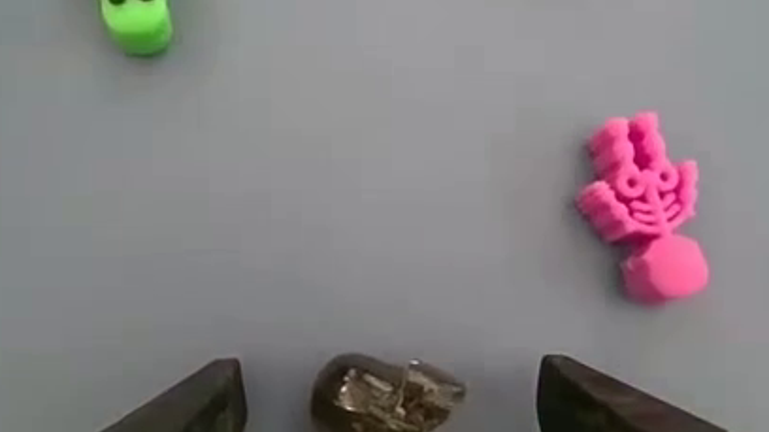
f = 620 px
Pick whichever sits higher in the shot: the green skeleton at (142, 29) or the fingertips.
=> the green skeleton at (142, 29)
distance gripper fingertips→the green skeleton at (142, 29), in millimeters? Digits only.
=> 77
